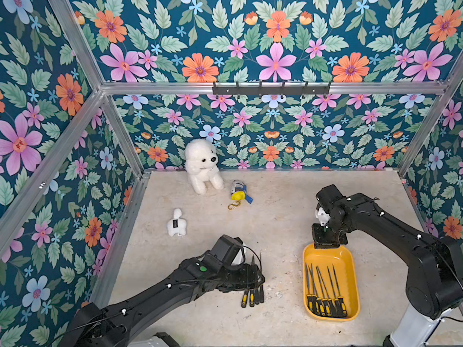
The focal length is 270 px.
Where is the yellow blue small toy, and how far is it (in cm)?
(238, 191), 109.6 cm
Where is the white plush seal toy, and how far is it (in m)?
(201, 158), 1.031 m
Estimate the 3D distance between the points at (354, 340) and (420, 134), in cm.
81.0
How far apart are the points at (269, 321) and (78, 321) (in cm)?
54.5
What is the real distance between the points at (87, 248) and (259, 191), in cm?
65.3
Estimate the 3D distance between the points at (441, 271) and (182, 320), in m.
0.697
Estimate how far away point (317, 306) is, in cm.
84.3
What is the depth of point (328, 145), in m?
1.174
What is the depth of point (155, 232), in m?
1.033
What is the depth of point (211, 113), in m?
1.053
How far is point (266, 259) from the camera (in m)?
0.960
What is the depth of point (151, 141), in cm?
115.2
